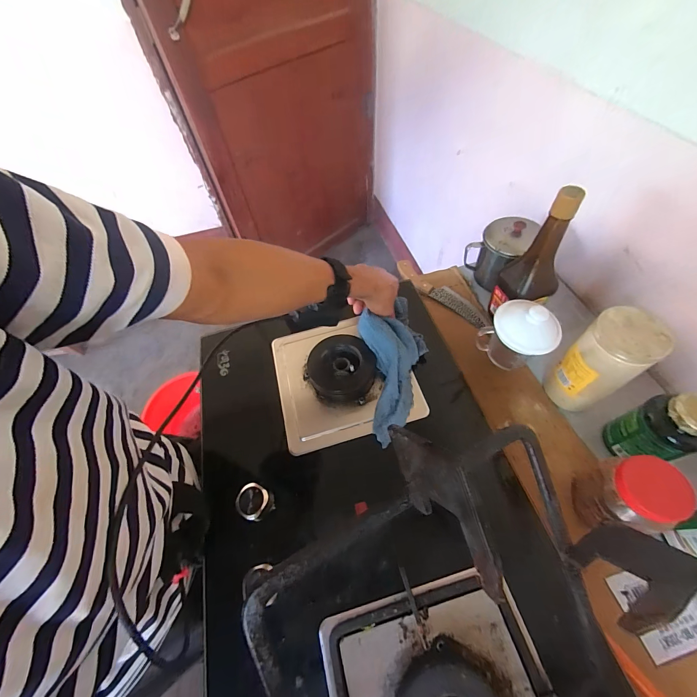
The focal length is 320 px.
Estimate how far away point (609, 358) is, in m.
0.441
